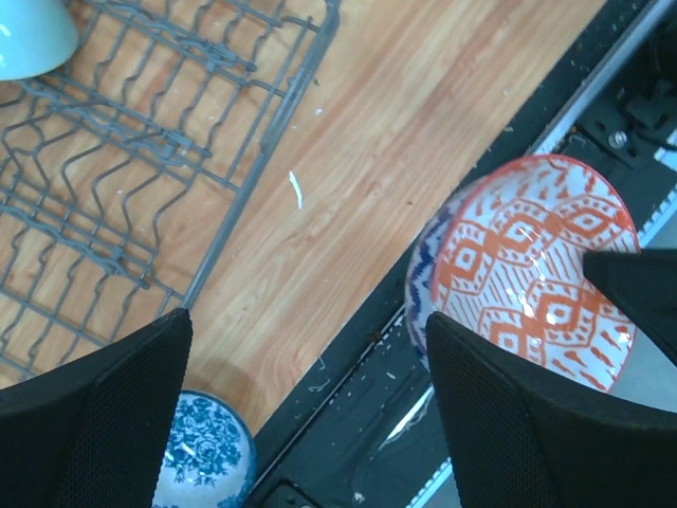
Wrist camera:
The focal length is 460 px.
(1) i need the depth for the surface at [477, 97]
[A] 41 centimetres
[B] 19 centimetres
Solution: [A] 41 centimetres
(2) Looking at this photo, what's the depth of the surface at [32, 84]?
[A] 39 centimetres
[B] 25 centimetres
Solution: [A] 39 centimetres
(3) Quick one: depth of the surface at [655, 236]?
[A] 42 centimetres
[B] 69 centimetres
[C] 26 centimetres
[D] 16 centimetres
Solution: [A] 42 centimetres
